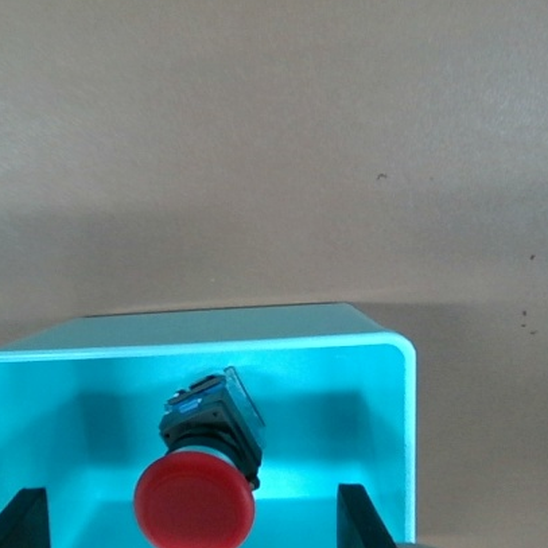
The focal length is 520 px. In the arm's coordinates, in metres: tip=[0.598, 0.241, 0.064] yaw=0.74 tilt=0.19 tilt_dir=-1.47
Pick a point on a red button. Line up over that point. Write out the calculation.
Red button: at (194, 509)
Going straight down, the gripper lands at: (194, 500)
Gap right in the image ~ 0.001 m
Gap up in the image ~ 0.001 m
Image right, in the arm's axes = (cos(yaw), sin(yaw)) = (cos(0.74), sin(0.74)) = (0.738, 0.674)
Image up, in the arm's axes = (-sin(yaw), cos(yaw)) = (-0.674, 0.738)
Move = gap right * image right + gap up * image up = 0.001 * (0.738, 0.674) + 0.001 * (-0.674, 0.738) = (0.000, 0.001) m
New position = tip + move = (0.598, 0.241) + (0.000, 0.001) = (0.598, 0.242) m
Length of the move = sqrt(0.000**2 + 0.001**2) = 0.001 m
Lined up already (within 0.02 m)? 0.001 < 0.02, so yes
